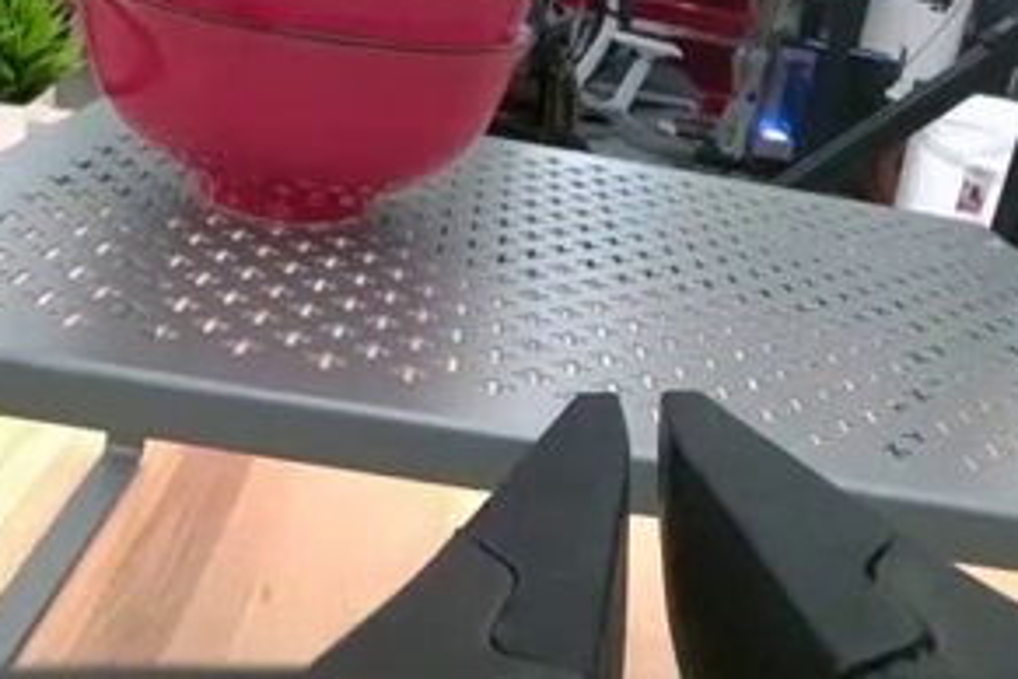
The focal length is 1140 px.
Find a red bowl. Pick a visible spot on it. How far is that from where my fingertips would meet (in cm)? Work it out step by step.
Where the fingertips would meet: pixel (650, 455), depth ≈ 11.0 cm
Red bowl: pixel (306, 120), depth ≈ 24.9 cm
Ahead = object depth - fingertip depth = 24.9 - 11.0 = 13.9 cm
Right of the fingertips ≈ -6.3 cm
Down from the fingertips ≈ -4.9 cm
Total distance = sqrt(ahead^2 + right^2 + down^2) = sqrt(13.9^2 + (-6.3)^2 + (-4.9)^2) = 16.0 cm
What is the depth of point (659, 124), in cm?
350.0
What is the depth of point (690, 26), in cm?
363.8
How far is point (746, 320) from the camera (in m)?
0.281
